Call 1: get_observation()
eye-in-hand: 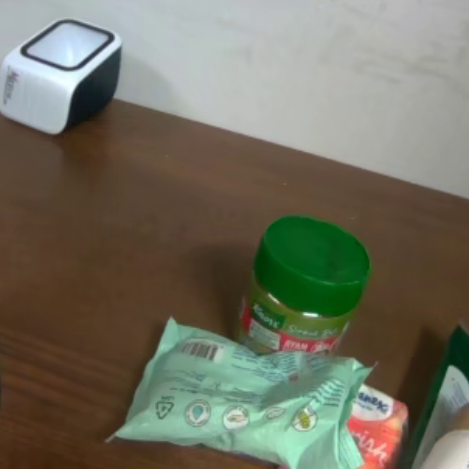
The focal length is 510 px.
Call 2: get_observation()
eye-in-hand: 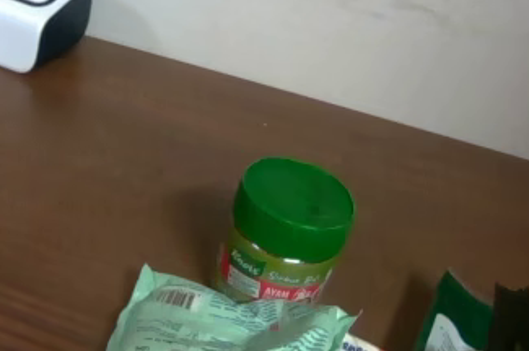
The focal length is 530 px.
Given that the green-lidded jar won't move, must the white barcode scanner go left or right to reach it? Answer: right
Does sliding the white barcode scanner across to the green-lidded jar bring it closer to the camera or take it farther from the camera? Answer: closer
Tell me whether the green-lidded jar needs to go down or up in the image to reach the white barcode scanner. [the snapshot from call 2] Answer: up
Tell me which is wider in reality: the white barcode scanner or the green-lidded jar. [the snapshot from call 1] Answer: white barcode scanner
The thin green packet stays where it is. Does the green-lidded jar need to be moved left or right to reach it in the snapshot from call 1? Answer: left
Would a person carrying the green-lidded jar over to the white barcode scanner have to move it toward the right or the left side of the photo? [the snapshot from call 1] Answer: left
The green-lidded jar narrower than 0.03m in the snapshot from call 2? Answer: No.
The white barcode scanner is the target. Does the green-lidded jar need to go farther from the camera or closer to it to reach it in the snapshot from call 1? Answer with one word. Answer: farther
